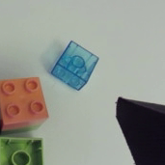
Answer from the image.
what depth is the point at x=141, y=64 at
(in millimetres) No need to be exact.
about 258 millimeters
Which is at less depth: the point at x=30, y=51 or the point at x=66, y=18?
the point at x=30, y=51
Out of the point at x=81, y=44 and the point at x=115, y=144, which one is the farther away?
the point at x=81, y=44
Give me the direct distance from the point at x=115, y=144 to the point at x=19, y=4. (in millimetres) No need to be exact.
about 177 millimeters
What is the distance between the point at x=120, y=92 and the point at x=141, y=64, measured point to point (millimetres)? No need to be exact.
about 54 millimeters
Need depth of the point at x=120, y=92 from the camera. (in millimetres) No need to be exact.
about 228 millimeters
